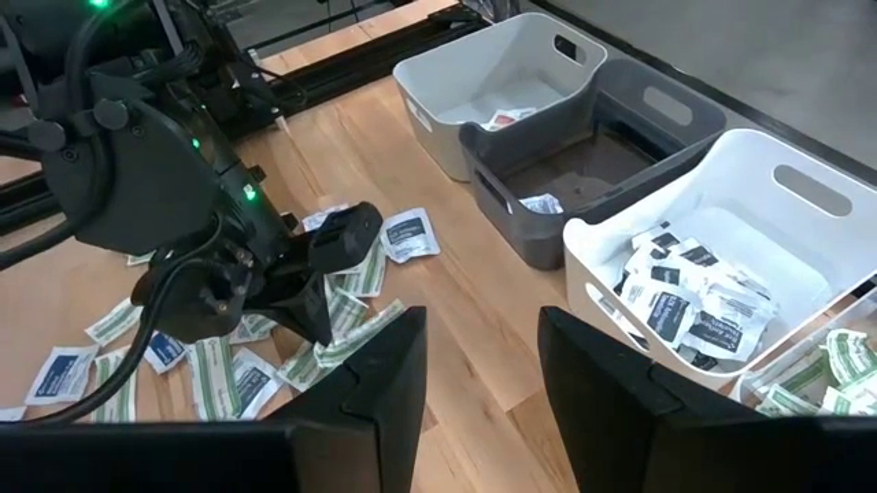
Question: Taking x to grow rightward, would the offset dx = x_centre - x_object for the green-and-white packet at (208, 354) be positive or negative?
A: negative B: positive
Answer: B

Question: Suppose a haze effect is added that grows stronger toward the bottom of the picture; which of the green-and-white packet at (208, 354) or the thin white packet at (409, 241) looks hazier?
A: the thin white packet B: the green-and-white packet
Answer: B

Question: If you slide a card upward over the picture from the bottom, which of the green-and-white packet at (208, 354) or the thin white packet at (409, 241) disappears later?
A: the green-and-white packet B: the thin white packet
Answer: B

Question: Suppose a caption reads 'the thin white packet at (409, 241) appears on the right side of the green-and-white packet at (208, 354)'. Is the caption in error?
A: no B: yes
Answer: A

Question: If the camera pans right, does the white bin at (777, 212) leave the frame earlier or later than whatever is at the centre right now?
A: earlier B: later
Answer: B

